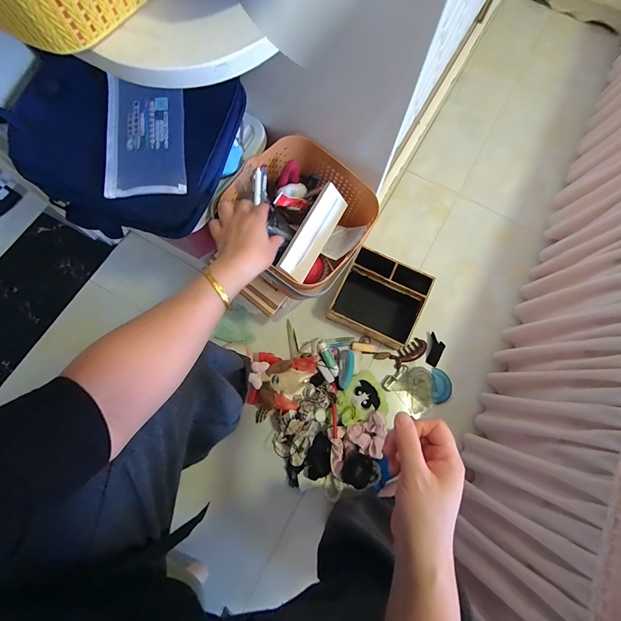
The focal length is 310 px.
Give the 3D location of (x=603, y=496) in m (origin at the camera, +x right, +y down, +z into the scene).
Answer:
(0.416, 0.264, 0.438)

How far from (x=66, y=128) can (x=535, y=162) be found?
1261mm

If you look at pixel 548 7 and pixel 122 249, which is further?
pixel 548 7

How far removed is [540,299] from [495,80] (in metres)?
0.960

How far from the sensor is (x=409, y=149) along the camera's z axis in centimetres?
84.5

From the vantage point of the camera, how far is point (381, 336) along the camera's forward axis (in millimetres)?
834

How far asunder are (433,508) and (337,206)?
19.11 inches

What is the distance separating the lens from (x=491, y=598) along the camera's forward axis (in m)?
0.501

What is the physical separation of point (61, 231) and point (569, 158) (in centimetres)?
164.1

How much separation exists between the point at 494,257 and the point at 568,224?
7.81 inches

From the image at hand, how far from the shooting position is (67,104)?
0.489 m

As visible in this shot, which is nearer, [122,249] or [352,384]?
[352,384]

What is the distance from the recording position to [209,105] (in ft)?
1.563

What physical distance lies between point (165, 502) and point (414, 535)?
1.102ft

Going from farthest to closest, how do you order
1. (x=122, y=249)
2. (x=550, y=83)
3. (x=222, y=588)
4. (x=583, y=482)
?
(x=550, y=83) > (x=122, y=249) > (x=222, y=588) > (x=583, y=482)

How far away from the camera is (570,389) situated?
0.592 metres

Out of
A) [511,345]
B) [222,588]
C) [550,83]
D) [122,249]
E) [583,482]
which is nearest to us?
[583,482]

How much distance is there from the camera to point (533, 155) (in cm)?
102.2

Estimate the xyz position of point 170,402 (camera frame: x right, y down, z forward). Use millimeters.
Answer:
(-172, 113, 379)

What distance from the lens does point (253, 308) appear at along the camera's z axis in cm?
74.2

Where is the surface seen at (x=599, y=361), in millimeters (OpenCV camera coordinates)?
(527, 92, 562)

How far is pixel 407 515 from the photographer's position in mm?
263

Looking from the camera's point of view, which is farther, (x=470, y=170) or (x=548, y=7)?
(x=548, y=7)
